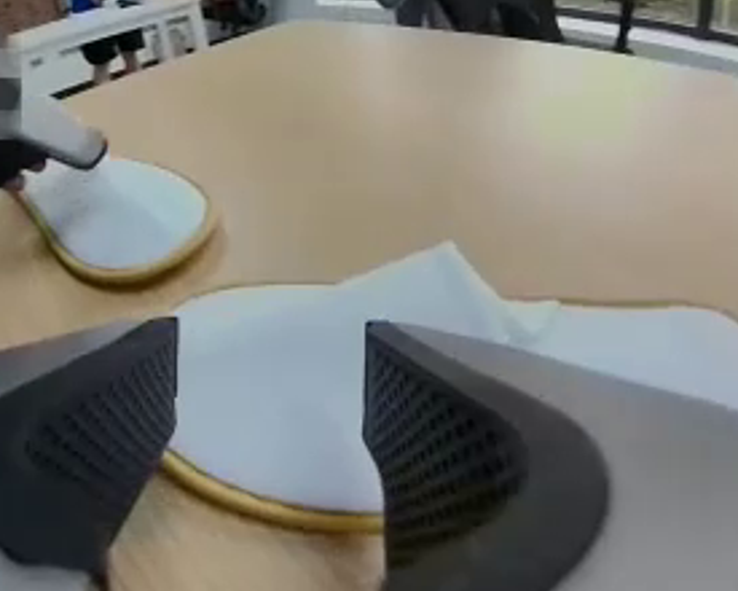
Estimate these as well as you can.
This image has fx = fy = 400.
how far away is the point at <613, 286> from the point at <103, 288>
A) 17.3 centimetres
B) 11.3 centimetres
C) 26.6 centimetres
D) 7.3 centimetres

C

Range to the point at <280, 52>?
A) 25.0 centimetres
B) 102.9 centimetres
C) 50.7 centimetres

C

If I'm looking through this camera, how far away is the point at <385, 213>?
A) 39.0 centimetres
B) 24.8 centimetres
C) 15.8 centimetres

B

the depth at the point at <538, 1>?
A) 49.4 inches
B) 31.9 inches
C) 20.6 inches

B

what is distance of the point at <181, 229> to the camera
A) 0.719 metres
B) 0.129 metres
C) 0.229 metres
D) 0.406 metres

C

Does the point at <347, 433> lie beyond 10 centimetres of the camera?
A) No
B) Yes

B

